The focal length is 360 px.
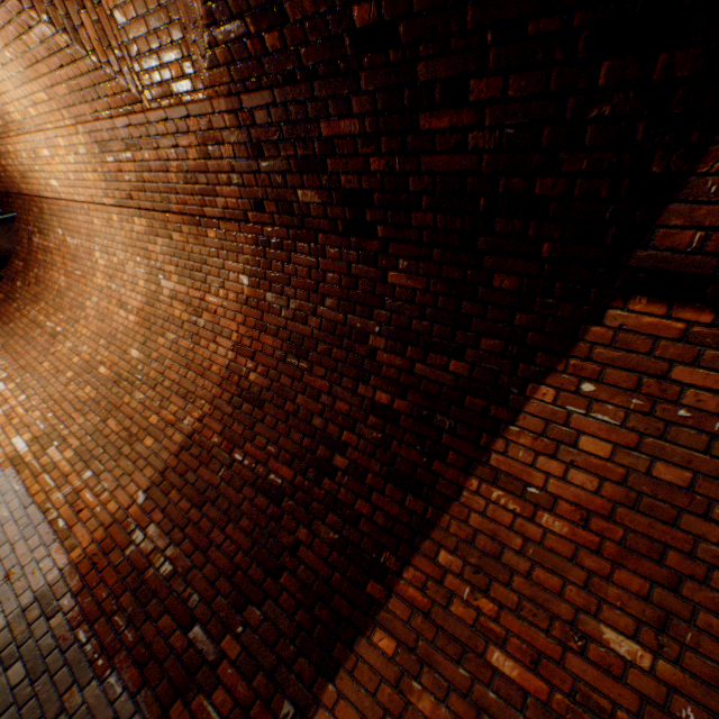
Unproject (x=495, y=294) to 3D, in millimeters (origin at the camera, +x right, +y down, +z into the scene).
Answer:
(766, -363, 2018)

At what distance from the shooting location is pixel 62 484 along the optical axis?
11.3 feet

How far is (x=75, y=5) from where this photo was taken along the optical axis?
2721 millimetres

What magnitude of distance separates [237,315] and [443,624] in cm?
292

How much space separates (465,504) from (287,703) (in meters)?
1.46

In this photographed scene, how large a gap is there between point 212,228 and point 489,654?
3810 mm

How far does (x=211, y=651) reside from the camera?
2221 mm

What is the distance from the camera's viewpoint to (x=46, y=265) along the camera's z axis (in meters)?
6.54

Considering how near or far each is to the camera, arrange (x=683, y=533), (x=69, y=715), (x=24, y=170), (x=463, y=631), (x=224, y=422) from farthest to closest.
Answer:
(x=24, y=170)
(x=224, y=422)
(x=69, y=715)
(x=463, y=631)
(x=683, y=533)

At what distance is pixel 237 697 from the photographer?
6.68 ft

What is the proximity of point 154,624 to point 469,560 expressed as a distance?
2.11m

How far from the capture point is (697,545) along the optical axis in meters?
1.62

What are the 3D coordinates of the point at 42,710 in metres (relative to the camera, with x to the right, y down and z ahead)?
(-1.89, 2.09, 2.14)

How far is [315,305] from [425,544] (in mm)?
1870

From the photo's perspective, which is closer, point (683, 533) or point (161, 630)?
point (683, 533)

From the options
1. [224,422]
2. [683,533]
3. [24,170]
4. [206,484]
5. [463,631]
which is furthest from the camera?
[24,170]

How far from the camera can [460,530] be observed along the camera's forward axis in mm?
2141

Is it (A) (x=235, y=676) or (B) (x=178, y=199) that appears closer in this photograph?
(A) (x=235, y=676)

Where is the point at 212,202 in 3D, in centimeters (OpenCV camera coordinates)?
(-125, -133, 305)

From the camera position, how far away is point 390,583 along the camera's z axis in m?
2.19

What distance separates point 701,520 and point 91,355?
6.07m

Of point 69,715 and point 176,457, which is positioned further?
point 176,457

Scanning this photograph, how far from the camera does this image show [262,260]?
10.3ft
